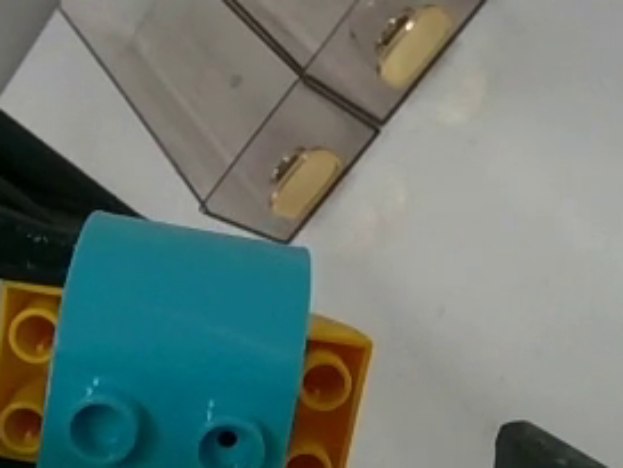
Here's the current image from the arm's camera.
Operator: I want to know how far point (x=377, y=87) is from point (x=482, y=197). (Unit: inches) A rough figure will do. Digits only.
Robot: 3
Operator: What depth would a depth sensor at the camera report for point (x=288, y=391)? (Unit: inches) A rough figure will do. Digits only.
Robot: 4
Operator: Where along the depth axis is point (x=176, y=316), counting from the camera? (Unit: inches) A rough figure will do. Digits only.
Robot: 4
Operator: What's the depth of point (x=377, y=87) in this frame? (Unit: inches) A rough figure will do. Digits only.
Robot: 17
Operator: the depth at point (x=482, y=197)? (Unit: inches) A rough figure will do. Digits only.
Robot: 16
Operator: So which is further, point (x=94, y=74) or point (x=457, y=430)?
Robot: point (x=94, y=74)
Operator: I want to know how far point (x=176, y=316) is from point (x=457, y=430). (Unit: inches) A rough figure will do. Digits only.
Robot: 12
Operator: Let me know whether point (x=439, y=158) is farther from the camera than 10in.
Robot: Yes
